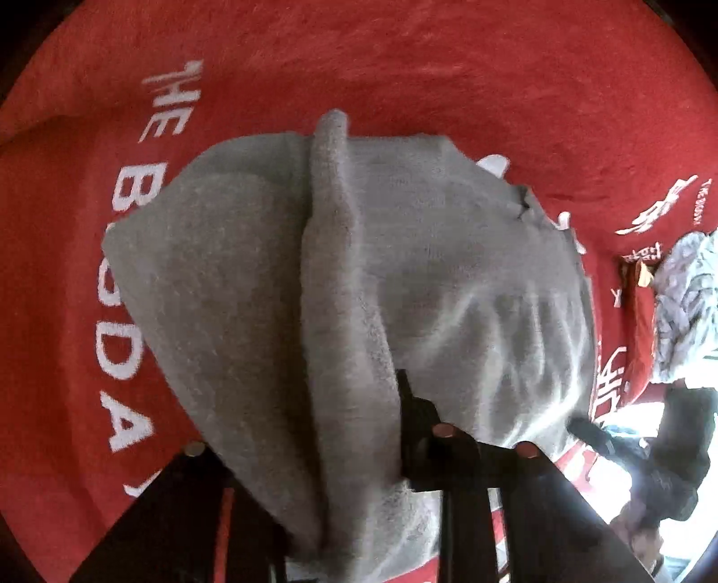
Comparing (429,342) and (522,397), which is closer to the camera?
(429,342)

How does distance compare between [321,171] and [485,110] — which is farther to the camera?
[485,110]

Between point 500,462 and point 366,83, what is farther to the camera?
point 366,83

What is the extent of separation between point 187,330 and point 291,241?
0.053m

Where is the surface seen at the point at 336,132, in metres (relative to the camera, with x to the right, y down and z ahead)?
(-0.012, -0.087, 0.120)

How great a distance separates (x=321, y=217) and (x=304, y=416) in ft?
0.244

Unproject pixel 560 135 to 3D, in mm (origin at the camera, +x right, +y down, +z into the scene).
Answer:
(159, -137, 148)

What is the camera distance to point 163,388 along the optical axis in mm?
107

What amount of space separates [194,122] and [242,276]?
12.1 cm

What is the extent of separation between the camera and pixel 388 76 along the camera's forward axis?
121 mm

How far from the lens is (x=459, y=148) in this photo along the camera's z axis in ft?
0.662

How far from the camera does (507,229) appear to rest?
18.8cm

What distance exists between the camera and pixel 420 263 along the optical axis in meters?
0.140

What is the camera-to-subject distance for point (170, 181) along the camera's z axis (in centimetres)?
11.7

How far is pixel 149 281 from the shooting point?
0.086 meters

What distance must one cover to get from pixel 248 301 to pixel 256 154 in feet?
0.239

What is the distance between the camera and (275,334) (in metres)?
0.095
